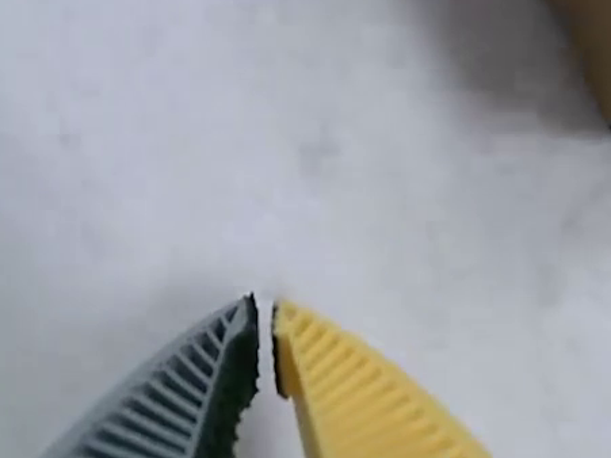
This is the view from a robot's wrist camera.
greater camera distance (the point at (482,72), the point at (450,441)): The point at (482,72).
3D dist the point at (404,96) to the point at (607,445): 9.9 cm.
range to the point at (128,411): 9.8 cm.
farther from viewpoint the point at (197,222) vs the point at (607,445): The point at (197,222).
